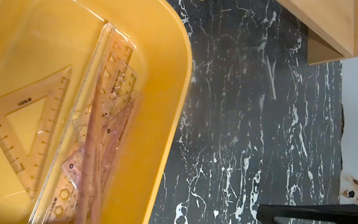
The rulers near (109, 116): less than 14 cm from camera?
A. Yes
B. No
B
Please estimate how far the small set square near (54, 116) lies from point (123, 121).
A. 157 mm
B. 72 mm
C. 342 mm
B
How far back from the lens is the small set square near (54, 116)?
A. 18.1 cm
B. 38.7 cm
A
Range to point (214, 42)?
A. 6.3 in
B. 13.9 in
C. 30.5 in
B
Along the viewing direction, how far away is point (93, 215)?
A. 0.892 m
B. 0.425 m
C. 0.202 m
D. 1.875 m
C
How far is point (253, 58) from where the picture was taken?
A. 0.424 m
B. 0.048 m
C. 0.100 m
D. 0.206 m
A
